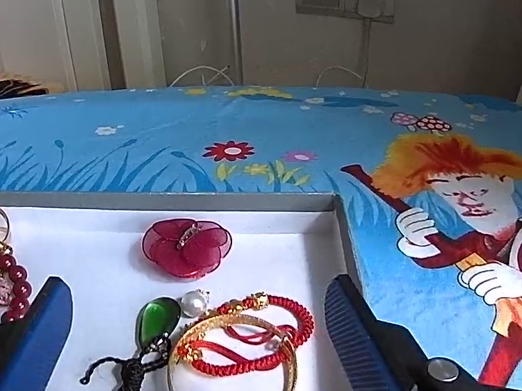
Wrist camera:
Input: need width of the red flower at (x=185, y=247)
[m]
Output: 0.049 m
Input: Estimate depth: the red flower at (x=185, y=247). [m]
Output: 0.230 m
